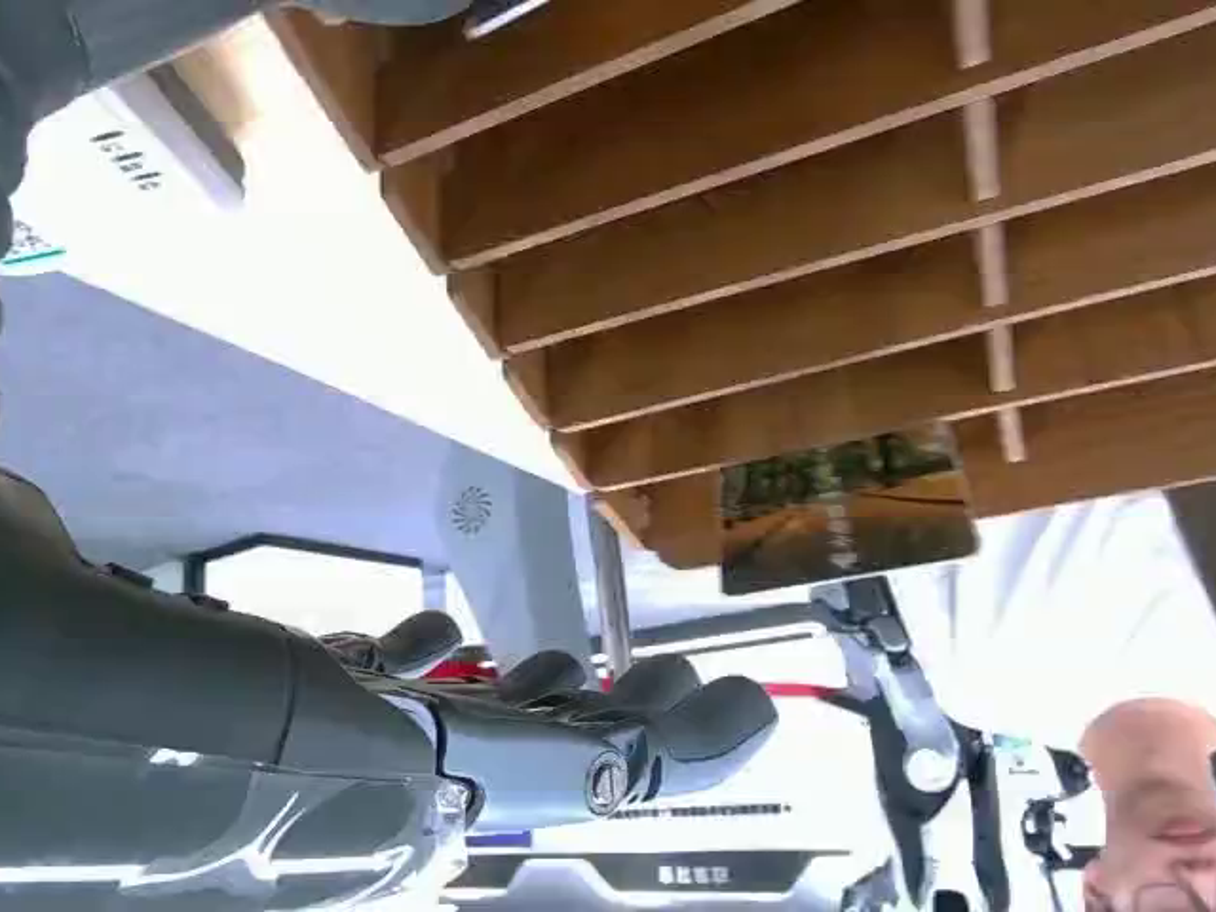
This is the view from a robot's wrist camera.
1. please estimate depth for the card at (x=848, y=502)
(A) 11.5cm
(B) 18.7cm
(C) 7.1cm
(B) 18.7cm
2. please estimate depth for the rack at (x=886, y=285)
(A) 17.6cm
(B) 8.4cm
(A) 17.6cm
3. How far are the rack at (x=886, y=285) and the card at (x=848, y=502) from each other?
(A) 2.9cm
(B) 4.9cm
(B) 4.9cm
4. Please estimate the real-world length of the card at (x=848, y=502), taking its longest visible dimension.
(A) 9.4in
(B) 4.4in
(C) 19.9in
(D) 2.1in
(D) 2.1in
